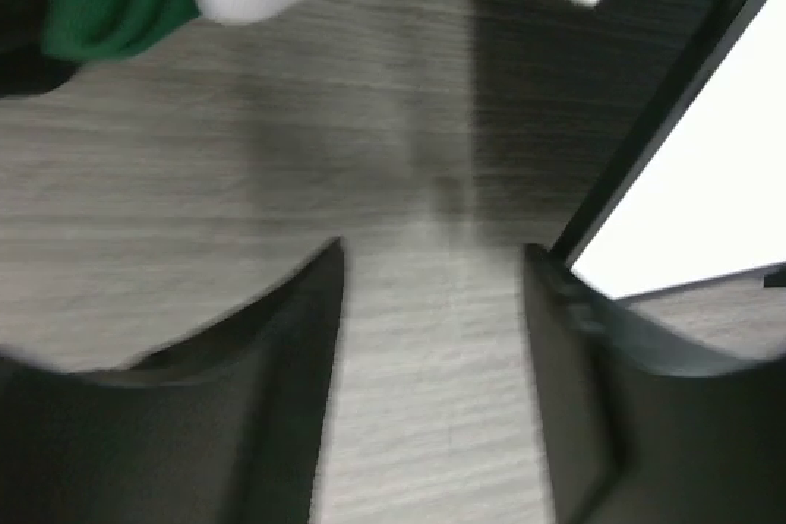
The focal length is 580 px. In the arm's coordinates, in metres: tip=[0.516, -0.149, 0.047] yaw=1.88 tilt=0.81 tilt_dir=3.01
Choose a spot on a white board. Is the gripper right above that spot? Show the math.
White board: pixel (731, 170)
Going straight down, the gripper lands at: (398, 229)
Gap right in the image ≈ 0.054 m
Gap up in the image ≈ 0.025 m
Image right, in the arm's axes = (cos(yaw), sin(yaw)) = (cos(1.88), sin(1.88)) = (-0.304, 0.953)
Image up, in the arm's axes = (-sin(yaw), cos(yaw)) = (-0.953, -0.304)
Move = gap right · image right + gap up · image up = 0.054 · (-0.304, 0.953) + 0.025 · (-0.953, -0.304) = (-0.040, 0.044) m
Goal = tip + move = (0.516, -0.149) + (-0.040, 0.044) = (0.476, -0.105) m
Length of the move = √((-0.040)² + 0.044²) = 0.059 m
Lined up (within 0.02 m)? 0.059 ≥ 0.02, so no
